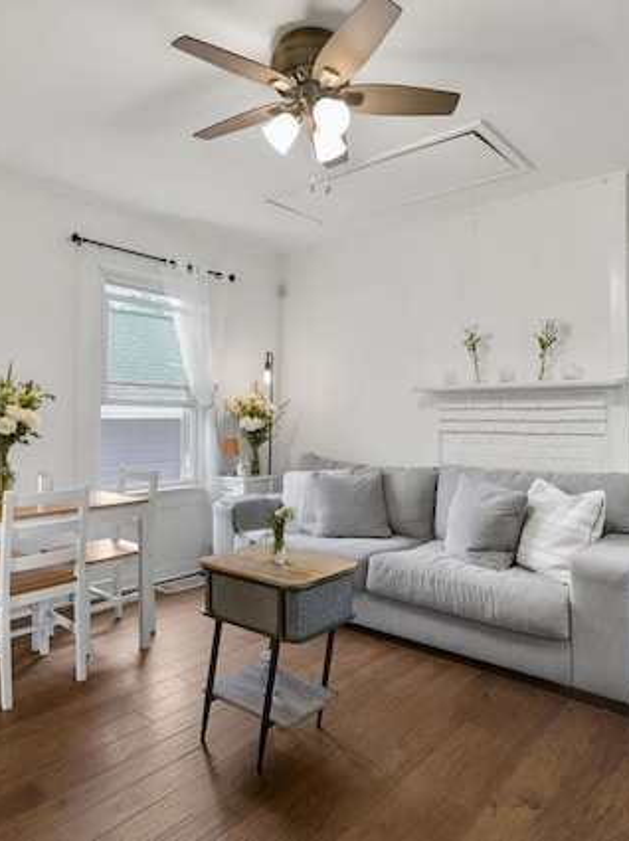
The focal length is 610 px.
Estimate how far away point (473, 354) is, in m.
4.125
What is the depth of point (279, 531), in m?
2.436
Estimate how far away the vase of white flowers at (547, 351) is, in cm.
379.1
